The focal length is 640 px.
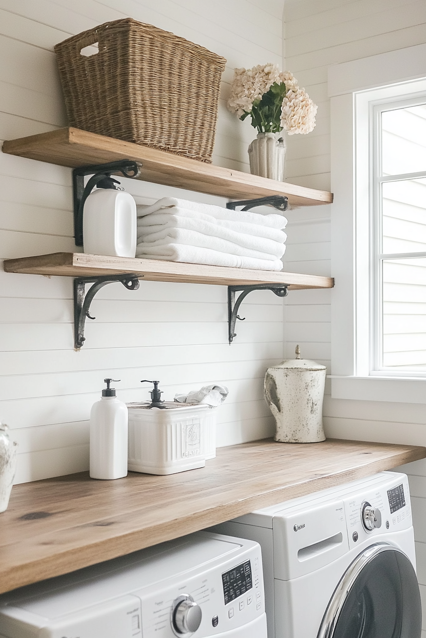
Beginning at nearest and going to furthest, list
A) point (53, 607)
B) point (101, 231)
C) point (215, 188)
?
point (53, 607) → point (101, 231) → point (215, 188)

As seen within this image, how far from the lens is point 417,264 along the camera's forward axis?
7.96 feet

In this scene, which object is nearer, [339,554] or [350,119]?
[339,554]

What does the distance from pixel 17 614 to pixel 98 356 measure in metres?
0.87

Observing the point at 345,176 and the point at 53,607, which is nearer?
the point at 53,607

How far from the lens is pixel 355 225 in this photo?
2439 millimetres

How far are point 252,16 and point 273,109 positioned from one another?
0.48 metres

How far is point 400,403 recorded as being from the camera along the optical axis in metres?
2.30

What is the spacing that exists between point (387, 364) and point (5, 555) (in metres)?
1.72

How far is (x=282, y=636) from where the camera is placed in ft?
4.83

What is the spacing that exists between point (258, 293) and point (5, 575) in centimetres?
163

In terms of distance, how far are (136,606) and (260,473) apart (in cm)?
70

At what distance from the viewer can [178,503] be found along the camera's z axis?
1.42 meters

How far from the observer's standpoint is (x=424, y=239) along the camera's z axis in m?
2.42

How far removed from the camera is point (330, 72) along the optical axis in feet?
8.15

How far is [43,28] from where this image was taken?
5.63ft

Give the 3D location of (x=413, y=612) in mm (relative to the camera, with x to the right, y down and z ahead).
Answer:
(596, 871, 1911)

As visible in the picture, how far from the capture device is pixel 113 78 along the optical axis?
5.33 ft

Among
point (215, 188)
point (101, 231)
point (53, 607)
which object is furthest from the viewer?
point (215, 188)

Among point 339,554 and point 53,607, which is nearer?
point 53,607

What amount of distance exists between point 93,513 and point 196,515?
22cm

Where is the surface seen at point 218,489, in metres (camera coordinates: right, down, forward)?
(0.01, 0.41, 1.56)

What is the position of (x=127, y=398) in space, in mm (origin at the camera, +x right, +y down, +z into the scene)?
(-256, 236, 1923)
